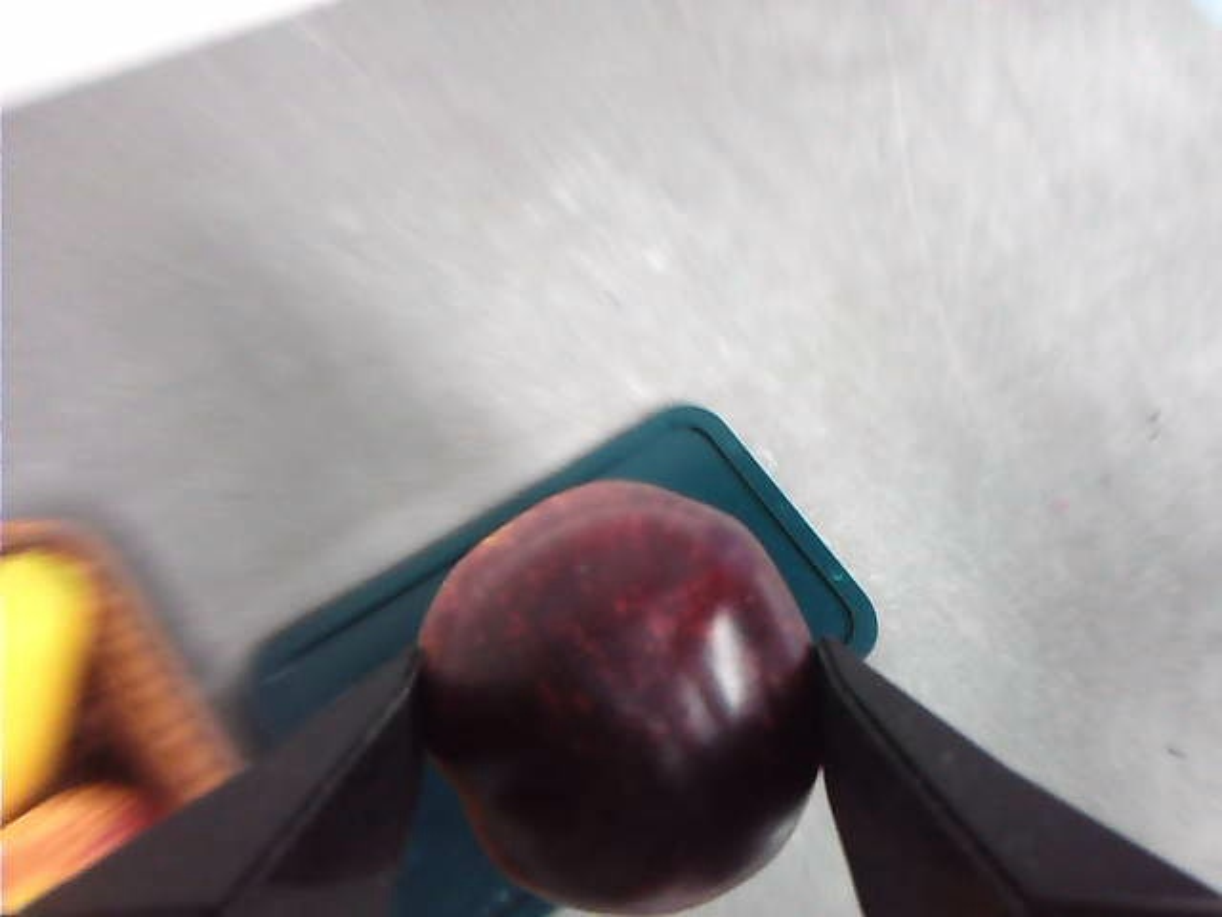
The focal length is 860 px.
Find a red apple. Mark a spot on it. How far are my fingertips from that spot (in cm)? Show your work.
Where the fingertips would meet: pixel (632, 668), depth: about 12.3 cm
Red apple: pixel (617, 686), depth: about 9.9 cm
Ahead = object depth - fingertip depth = 9.9 - 12.3 = -2.4 cm
Right of the fingertips: about -0.2 cm
Down from the fingertips: about -0.4 cm
Distance = sqrt(ahead^2 + right^2 + down^2) = sqrt((-2.4)^2 + (-0.2)^2 + (-0.4)^2) = 2.4 cm
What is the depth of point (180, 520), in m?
0.408
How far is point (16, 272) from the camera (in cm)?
44.6
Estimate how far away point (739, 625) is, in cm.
10.4
